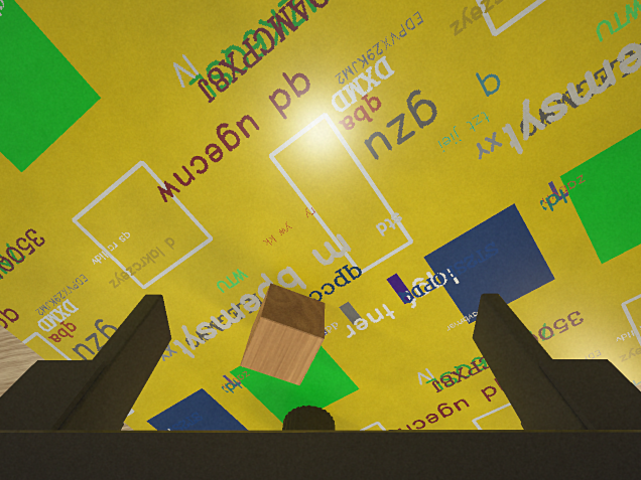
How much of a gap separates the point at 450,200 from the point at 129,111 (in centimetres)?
15.1

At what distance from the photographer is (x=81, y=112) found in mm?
162

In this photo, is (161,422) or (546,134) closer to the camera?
(546,134)

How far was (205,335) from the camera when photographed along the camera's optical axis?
20.8 centimetres

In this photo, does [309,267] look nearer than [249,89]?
No

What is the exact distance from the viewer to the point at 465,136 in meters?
0.16

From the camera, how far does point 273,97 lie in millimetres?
158

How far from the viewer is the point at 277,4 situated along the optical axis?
0.14m

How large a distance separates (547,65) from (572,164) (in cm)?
4.6

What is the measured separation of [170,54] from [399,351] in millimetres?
187

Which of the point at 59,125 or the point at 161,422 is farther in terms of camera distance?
the point at 161,422

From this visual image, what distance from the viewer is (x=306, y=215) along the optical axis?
0.18 meters

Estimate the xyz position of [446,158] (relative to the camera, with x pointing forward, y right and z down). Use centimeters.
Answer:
(16.7, 5.8, -3.7)

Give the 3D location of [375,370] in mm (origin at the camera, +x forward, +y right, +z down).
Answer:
(216, 33, 78)

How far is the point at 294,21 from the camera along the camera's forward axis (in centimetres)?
14.6

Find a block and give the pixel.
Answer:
(285,335)

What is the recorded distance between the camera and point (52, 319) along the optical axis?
8.11 inches

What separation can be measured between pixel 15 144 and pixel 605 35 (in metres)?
0.26
